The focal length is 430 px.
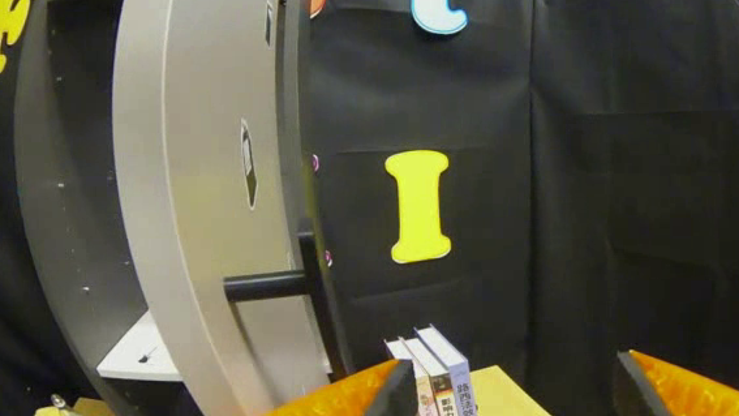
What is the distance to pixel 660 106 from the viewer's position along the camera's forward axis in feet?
2.365

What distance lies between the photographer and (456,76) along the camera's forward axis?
994mm

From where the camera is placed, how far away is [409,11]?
3.067 feet

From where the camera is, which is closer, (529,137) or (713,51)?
(713,51)

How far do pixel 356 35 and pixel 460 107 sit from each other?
327 mm

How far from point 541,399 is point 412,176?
0.927 meters

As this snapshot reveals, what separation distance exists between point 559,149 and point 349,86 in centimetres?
57.3

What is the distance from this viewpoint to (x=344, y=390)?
13.2cm

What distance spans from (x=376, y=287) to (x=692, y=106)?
842 millimetres

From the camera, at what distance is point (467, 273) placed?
1070mm

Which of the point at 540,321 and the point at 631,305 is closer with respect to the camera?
the point at 631,305

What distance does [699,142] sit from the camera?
0.642 m

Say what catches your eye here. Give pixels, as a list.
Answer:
- cabinet door (203, 127)

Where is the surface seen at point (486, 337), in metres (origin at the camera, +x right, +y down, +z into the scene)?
(0.302, 0.414, 1.103)

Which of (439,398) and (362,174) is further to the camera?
(362,174)

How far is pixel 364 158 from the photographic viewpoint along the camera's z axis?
37.83 inches

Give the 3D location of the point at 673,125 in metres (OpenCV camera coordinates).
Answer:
(0.610, -0.194, 0.696)

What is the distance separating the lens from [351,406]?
0.123 m
